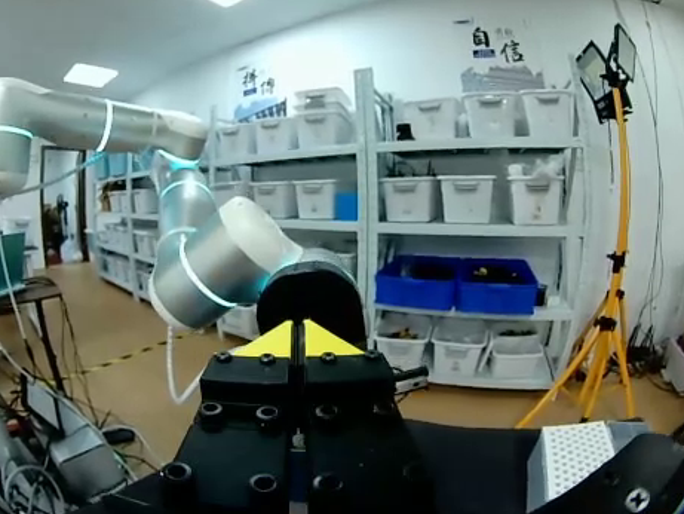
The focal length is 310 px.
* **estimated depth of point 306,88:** 220 cm
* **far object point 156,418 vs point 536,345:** point 536,345
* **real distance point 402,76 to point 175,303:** 213 cm
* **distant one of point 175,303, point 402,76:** point 402,76
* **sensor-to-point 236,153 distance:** 197 cm
